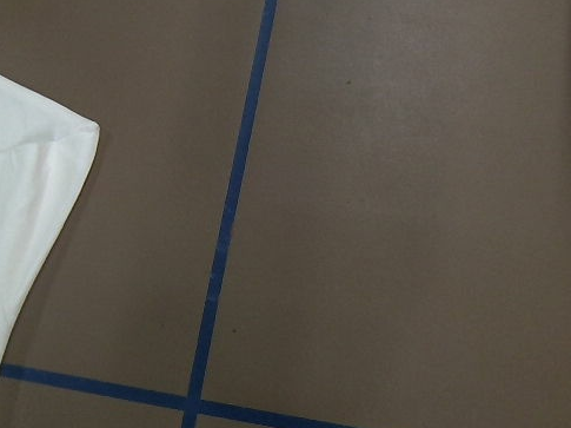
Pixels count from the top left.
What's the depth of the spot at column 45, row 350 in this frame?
Maybe 41.0cm.

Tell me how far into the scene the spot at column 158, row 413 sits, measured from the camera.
Approximately 39.7cm.

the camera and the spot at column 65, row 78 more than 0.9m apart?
nope

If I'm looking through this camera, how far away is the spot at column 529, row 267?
Around 40.5cm.

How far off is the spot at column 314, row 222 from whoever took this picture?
About 42.0cm.

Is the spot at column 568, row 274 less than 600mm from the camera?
yep

